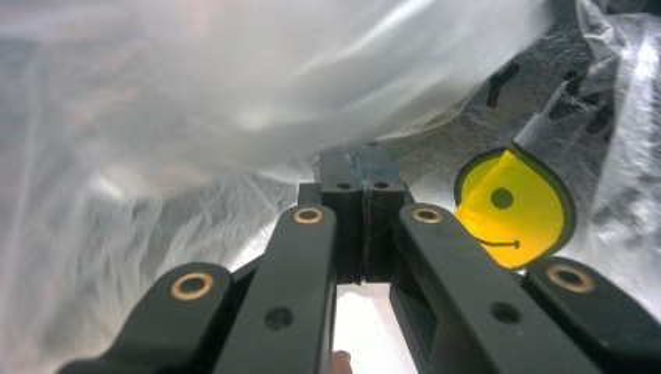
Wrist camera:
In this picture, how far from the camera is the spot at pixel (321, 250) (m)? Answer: approximately 0.066 m
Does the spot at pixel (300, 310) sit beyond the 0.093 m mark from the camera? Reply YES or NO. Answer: NO
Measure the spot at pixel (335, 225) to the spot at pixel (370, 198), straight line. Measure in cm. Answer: approximately 1.5 cm
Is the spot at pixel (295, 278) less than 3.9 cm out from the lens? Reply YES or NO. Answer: NO
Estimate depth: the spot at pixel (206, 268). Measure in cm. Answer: approximately 6.1 cm
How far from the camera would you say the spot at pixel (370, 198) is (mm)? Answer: approximately 86 mm
